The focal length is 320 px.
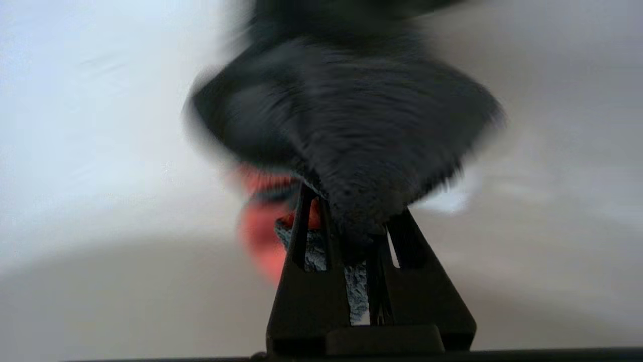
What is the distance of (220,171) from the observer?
0.199 m

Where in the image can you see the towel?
(351, 126)

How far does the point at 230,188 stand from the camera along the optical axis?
0.675 ft

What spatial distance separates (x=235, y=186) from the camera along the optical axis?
0.675ft

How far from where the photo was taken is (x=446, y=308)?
0.074 meters
